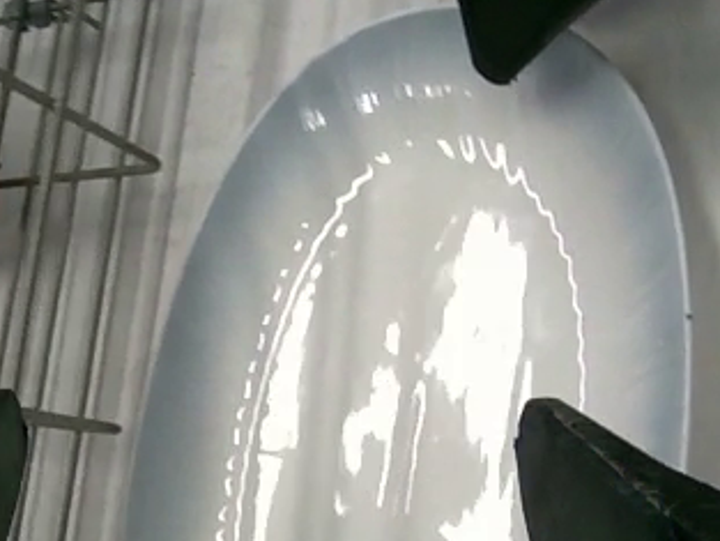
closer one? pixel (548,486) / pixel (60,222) Pixel (548,486)
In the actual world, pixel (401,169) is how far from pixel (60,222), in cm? 17.6 cm
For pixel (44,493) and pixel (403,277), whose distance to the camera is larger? Pixel (44,493)
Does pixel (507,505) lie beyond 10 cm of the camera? Yes
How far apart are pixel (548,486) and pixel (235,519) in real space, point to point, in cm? 23.4 cm
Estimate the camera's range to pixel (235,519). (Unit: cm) 34.3 cm
